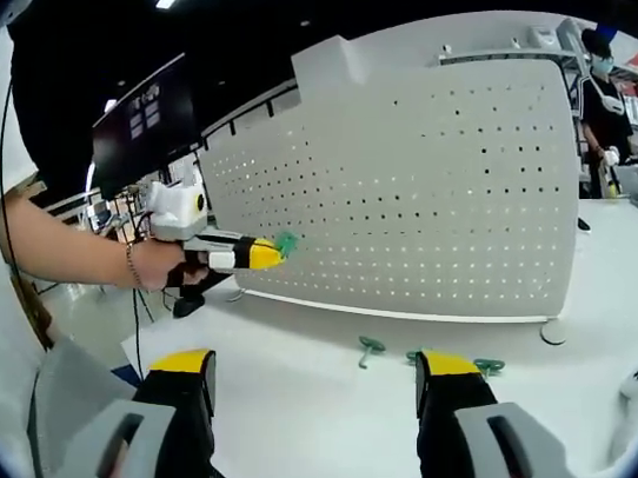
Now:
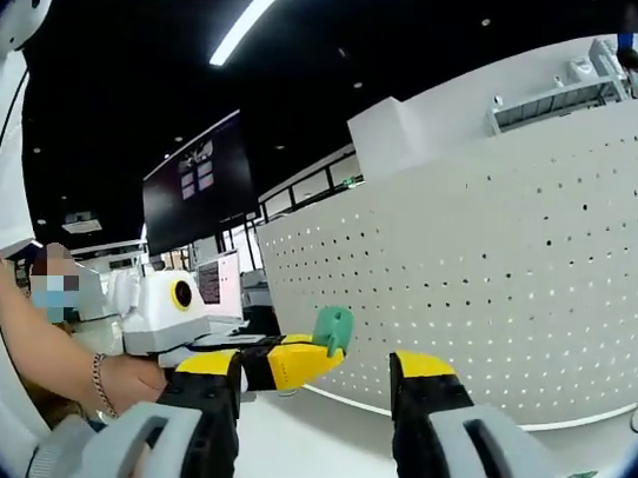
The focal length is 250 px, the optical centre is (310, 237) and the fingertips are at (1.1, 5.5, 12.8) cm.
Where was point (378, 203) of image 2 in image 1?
[311, 122]
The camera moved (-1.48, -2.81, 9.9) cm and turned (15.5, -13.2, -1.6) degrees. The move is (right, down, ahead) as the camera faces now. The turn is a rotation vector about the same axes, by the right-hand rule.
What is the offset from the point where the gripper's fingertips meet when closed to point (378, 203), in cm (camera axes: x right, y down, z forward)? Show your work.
In image 1: (311, 122)
Lens distortion: too large to triangulate
Estimated depth ≈ 30.8 cm
Right of the camera ≈ 8.7 cm
Down from the camera ≈ -4.4 cm
From the fingertips = (right, down, depth) - fingertips = (8.7, -4.4, 30.8) - (1.1, 5.5, 12.8) = (7.6, -9.9, 18.0) cm
Would the fingertips close on that exact spot? no
